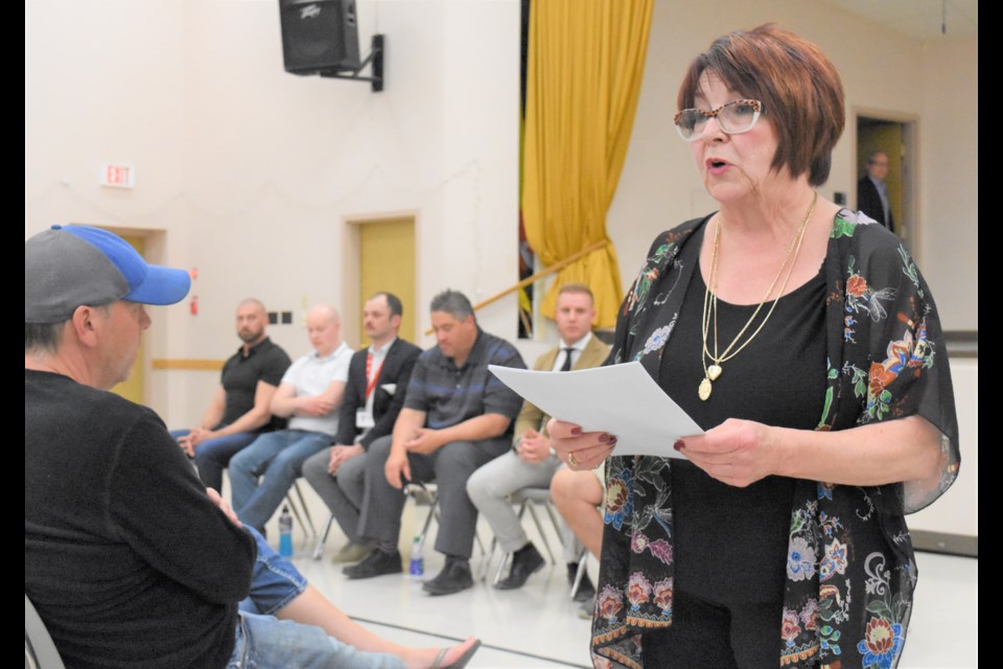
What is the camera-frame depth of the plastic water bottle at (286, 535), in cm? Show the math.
Edges: (285, 505), (286, 558)
Physical span across the view ≈ 29.2 cm
Apparent span = √((286 − 285)² + (558 − 505)²) = 53 px
Focal length ≈ 1040 px
Depth = focal length × physical span / apparent span = 1040 × 29.2 / 53 = 573.0 cm
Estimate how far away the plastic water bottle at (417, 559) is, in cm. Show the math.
Edges: (417, 535), (416, 579)
Physical span across the view ≈ 22.6 cm
Apparent span = √((417 − 416)² + (579 − 535)²) = 44 px
Depth = focal length × physical span / apparent span = 1040 × 22.6 / 44 = 534.2 cm
